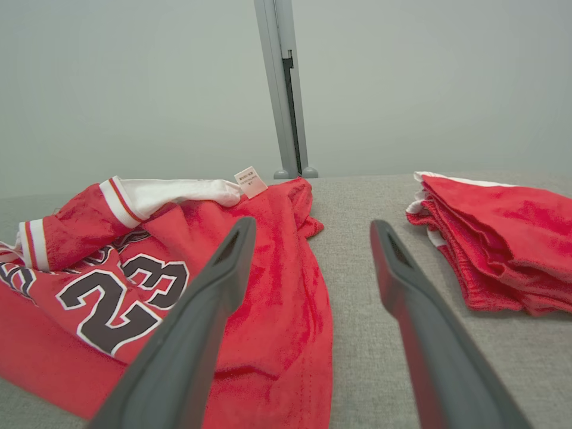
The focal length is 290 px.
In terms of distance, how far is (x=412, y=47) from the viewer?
1.694ft

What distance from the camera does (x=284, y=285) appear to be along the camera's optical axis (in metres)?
0.206

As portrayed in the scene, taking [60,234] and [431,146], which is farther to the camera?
[431,146]

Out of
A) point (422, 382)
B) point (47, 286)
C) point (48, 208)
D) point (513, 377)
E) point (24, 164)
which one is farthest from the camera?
point (24, 164)

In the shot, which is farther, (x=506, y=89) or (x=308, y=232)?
(x=506, y=89)

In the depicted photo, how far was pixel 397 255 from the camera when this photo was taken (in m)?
0.085

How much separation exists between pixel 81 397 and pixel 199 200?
0.592 ft

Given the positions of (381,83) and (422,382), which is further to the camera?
(381,83)

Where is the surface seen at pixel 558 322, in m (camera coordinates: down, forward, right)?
(0.073, 0.172, 0.182)

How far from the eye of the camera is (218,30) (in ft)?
1.853

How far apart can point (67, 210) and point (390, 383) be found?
0.289 m

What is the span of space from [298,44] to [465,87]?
337 millimetres

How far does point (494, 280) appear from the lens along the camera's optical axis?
6.87 inches

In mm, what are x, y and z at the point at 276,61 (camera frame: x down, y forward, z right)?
(-308, 581, -19)

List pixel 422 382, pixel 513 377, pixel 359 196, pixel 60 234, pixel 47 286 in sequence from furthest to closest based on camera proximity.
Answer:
pixel 359 196 > pixel 60 234 > pixel 47 286 > pixel 513 377 > pixel 422 382

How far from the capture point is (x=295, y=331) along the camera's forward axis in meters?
0.177

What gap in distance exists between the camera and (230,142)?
692mm

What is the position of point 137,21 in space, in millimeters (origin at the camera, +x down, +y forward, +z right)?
(-378, 584, -289)

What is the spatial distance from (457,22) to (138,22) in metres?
0.605

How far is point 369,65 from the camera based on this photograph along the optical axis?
1.803 ft

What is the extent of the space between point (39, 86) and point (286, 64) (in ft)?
1.917

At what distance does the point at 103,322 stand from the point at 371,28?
1.928 feet

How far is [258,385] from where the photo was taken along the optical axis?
0.538 ft
